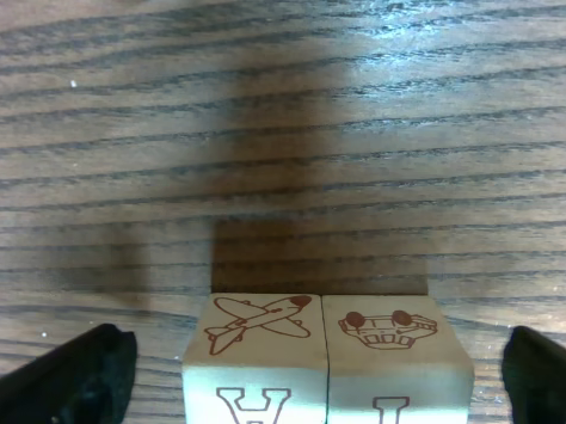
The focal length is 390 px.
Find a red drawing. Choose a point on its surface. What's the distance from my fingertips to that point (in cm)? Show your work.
Where the fingertips would meet: at (301, 348), depth ≈ 9.5 cm
Red drawing: at (383, 331), depth ≈ 9.0 cm
Ahead = object depth - fingertip depth = 9.0 - 9.5 = -0.5 cm
Right of the fingertips ≈ 1.9 cm
Down from the fingertips ≈ -0.6 cm
Total distance = sqrt(ahead^2 + right^2 + down^2) = sqrt((-0.5)^2 + 1.9^2 + (-0.6)^2) = 2.1 cm
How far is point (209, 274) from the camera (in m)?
0.10
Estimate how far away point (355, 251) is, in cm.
10.4
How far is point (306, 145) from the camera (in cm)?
9.5
